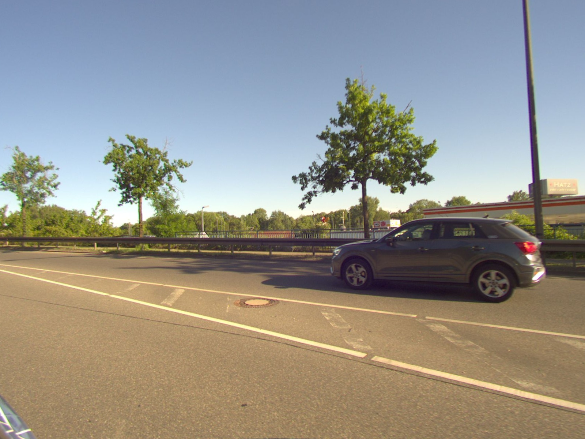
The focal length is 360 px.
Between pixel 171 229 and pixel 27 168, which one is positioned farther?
pixel 27 168

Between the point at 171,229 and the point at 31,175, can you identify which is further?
the point at 31,175

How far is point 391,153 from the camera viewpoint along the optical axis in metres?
13.3

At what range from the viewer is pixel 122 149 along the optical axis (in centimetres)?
1904

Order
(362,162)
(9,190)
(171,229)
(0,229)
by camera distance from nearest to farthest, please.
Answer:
(362,162) < (171,229) < (9,190) < (0,229)

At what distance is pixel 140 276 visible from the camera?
10.4 metres

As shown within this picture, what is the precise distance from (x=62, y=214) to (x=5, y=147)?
13.7 meters

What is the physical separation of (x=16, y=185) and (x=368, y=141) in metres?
25.5

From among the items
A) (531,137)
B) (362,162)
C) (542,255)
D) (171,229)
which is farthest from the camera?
(171,229)

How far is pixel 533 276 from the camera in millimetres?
6224

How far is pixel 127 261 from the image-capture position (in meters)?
14.5

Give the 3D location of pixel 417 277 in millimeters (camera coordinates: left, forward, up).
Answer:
(-2436, 7207, -1111)

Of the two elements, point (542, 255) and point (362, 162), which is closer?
point (542, 255)

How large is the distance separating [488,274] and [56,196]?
29777 mm

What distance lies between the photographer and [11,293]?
802 cm

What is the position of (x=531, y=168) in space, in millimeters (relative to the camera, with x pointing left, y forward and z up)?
(-6719, 10453, 1400)

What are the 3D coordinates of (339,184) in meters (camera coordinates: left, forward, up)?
(-1.83, 14.15, 1.31)

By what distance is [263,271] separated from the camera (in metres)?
10.9

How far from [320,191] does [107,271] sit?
26.2 ft

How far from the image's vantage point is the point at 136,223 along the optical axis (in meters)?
19.9

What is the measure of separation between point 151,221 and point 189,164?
18.1 feet

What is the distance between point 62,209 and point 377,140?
116 ft

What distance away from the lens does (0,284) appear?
361 inches
